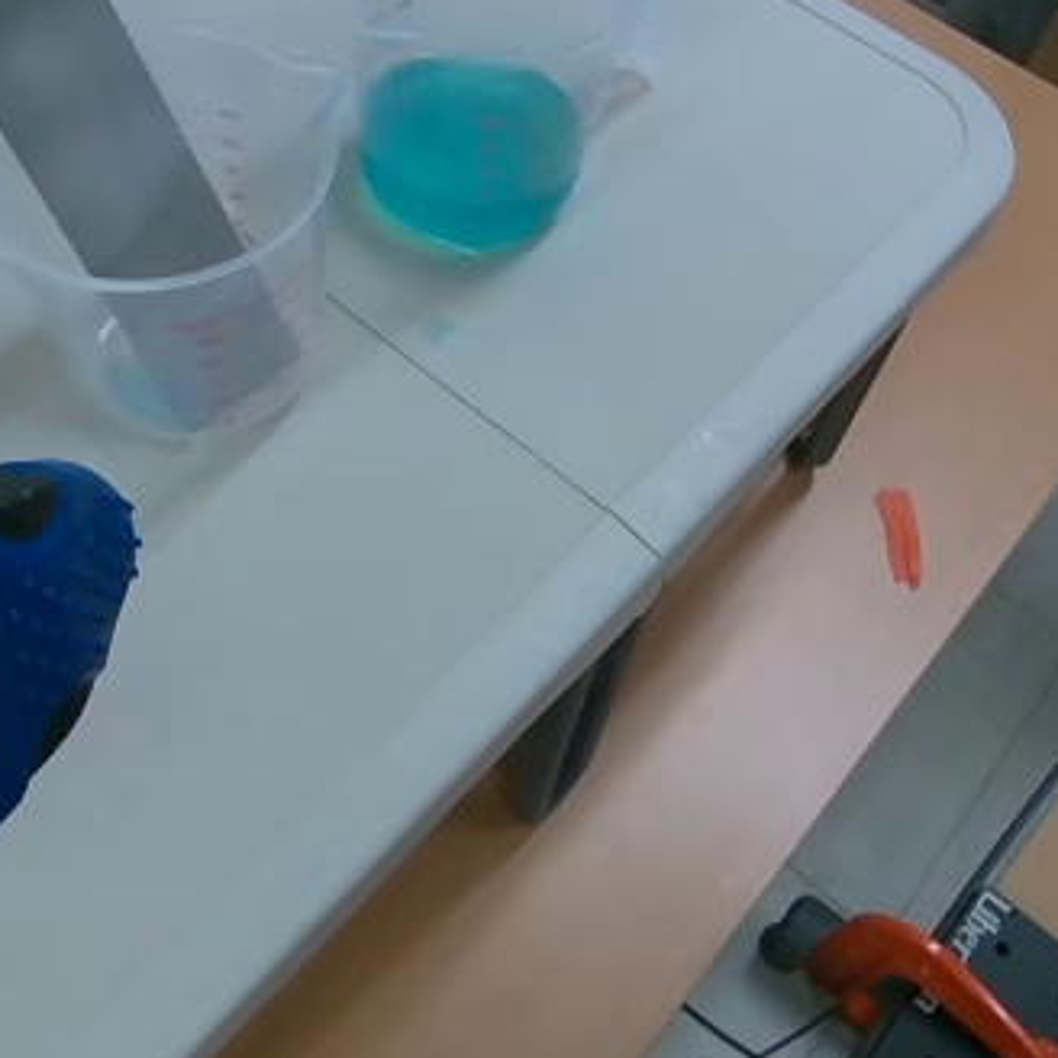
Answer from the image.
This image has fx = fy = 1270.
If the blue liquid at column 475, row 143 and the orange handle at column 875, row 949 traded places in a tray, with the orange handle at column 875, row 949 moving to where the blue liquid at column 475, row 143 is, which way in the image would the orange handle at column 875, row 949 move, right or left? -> left
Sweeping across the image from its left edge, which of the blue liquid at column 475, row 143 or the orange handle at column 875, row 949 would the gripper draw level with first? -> the blue liquid
